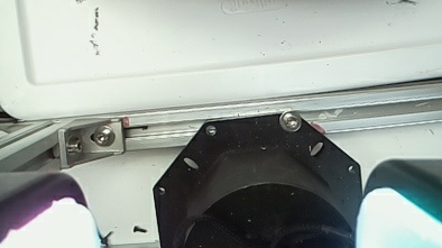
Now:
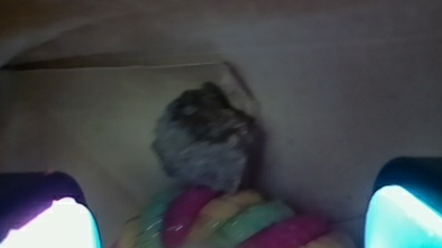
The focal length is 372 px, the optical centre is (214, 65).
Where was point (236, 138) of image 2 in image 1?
out of view
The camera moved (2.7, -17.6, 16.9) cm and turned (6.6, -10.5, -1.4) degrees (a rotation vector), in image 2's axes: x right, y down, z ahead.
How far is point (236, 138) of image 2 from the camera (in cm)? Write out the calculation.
In image 1: out of view, so can't triangulate
Depth ≈ 10.1 cm
